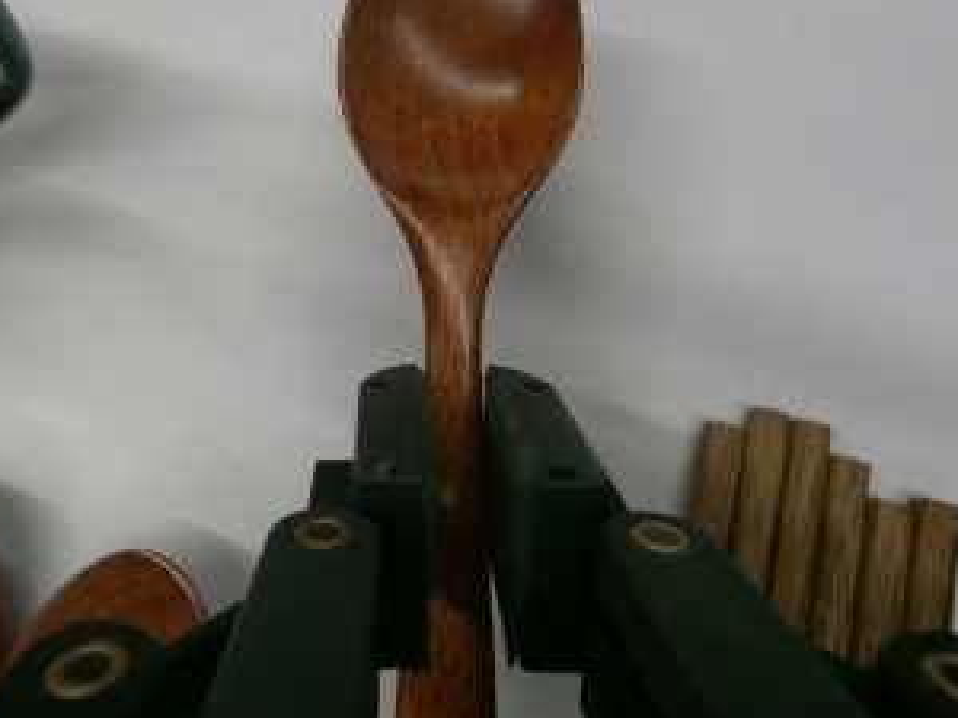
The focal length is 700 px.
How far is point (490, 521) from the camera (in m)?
0.09
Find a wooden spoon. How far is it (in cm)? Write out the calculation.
Pixel: (135, 591)
Endpoints: (35, 613), (193, 588)
Size in the image = √((193 - 35)² + (613 - 588)²) = 160 px
Actual size ≈ 2.8 cm
Depth = focal length × actual size / size in the image = 700 × 2.8 / 160 = 12.2 cm
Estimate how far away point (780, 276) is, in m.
0.14
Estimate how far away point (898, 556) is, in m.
0.12
